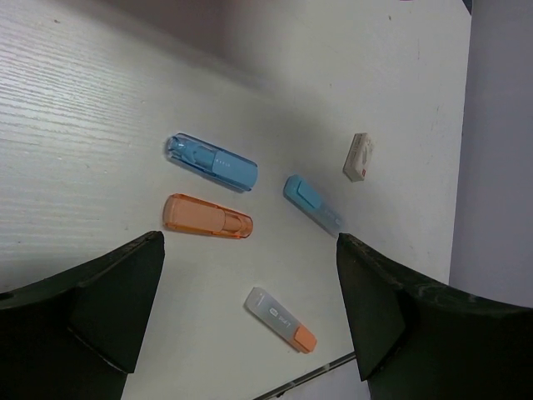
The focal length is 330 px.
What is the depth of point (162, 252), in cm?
14.9
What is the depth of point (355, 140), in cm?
41.8
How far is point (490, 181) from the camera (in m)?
0.730
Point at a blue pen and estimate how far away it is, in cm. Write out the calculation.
Location: (298, 192)
Endpoints: (306, 213), (321, 197)
Size in pixels = √((321 - 306)² + (213 - 197)²) = 22 px
True size ≈ 2.4 cm
Distance from the camera = focal length · true size / size in pixels = 330 · 2.4 / 22 = 36.0 cm
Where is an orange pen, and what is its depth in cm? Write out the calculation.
Location: (189, 214)
Endpoints: (204, 233), (212, 203)
Size in pixels = √((212 - 204)² + (233 - 203)²) = 31 px
True size ≈ 2.4 cm
Distance from the camera = focal length · true size / size in pixels = 330 · 2.4 / 31 = 25.5 cm
